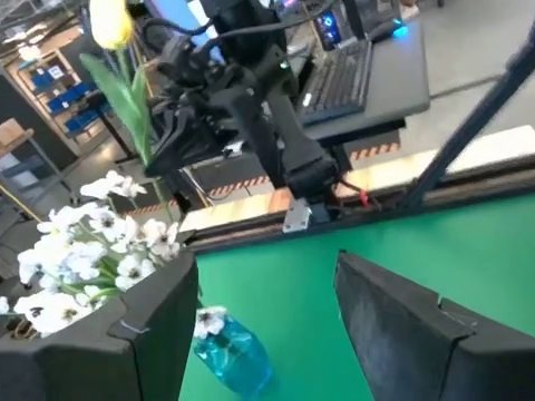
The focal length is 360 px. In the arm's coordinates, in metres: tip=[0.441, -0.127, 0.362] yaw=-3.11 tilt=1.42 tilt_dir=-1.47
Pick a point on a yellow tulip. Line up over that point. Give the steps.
Yellow tulip: pixel (108, 22)
Spot straight below the gripper: below the picture
Offset right in the picture ≈ -0.097 m
Offset up in the picture ≈ 0.285 m
Picture right, in the arm's axes = (cos(yaw), sin(yaw)) = (cos(-3.11), sin(-3.11)) = (-1.000, -0.032)
Picture up, in the arm's axes = (-sin(yaw), cos(yaw)) = (0.032, -1.000)
Move = offset right × picture right + offset up × picture up = -0.097 × (-1.000, -0.032) + 0.285 × (0.032, -1.000) = (0.106, -0.282) m
Target = tip + move = (0.441, -0.127) + (0.106, -0.282) = (0.547, -0.409) m
Length of the move = √(0.106² + (-0.282)²) = 0.301 m
Lined up to begin with (within 0.02 m)? 0.301 ≥ 0.02, so no
